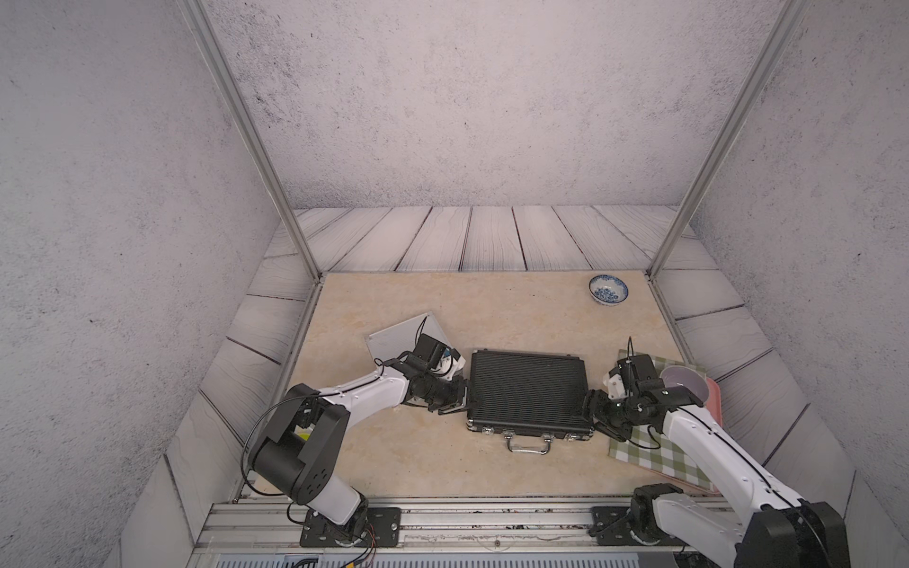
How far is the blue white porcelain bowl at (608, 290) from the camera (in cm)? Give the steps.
Edge pixels: (590, 281), (625, 298)
Actual size ≈ 11.9 cm
Apparent size = √((625 - 590)² + (298 - 281)²) = 39 px
Focal length ≈ 360 px
Distance = focal length × actual size / apparent size = 360 × 11.9 / 39 = 109.8 cm
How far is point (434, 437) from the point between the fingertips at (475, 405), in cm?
13.0
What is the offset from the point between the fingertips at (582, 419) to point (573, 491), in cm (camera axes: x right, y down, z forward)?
-3.3, 14.5, -4.3
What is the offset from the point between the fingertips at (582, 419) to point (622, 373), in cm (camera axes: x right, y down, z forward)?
3.8, -13.3, -12.8
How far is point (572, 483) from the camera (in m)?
0.807
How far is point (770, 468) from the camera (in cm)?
80.0
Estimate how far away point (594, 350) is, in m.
1.031
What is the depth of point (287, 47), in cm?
76.9
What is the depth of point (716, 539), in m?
0.504
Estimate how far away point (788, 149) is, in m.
0.747
